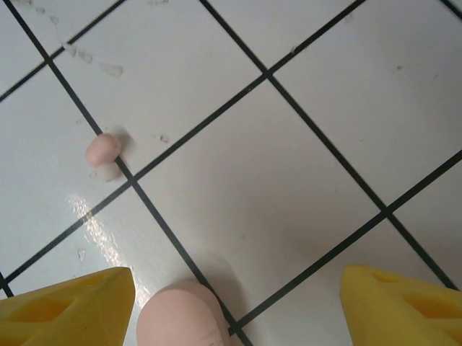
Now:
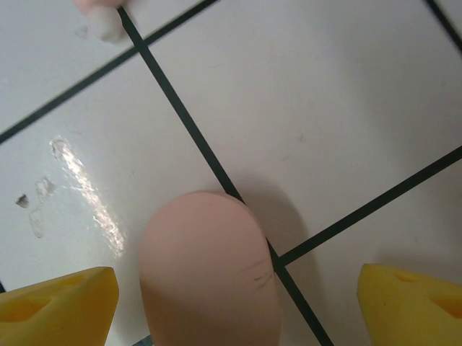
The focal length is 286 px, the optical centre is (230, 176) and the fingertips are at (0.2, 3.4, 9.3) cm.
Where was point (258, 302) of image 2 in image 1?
out of view
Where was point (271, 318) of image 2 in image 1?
out of view
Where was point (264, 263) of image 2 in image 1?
[215, 334]
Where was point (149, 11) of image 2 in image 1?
[137, 157]
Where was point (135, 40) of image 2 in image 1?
[128, 176]
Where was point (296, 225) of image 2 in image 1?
[244, 298]
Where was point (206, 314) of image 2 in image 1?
out of view
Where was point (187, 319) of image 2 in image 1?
out of view
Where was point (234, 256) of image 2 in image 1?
[196, 330]
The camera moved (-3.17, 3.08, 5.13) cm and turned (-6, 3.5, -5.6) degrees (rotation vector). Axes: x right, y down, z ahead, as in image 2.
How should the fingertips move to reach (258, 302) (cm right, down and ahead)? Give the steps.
Match in image 1: out of view, so can't triangulate
Estimated depth: about 8.5 cm
Right of the camera = (x - centre x) * depth / focal length = (258 - 230) * 8.5 / 286 = 0.8 cm
Down from the camera = (y - centre y) * depth / focal length = (302 - 176) * 8.5 / 286 = 3.7 cm
From the fingertips = (right, down, depth) - fingertips = (0.8, 3.7, 8.5) - (0.2, 3.4, 9.3) = (0.6, 0.3, -0.8) cm
Between the fingers? yes
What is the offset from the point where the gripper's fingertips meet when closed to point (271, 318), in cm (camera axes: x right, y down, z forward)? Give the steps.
Match in image 1: out of view, so can't triangulate
Estimated depth: about 8.5 cm
Right of the camera = (x - centre x) * depth / focal length = (271 - 230) * 8.5 / 286 = 1.2 cm
Down from the camera = (y - centre y) * depth / focal length = (318 - 176) * 8.5 / 286 = 4.2 cm
From the fingertips = (right, down, depth) - fingertips = (1.2, 4.2, 8.5) - (0.2, 3.4, 9.3) = (1.0, 0.8, -0.8) cm
Between the fingers? yes
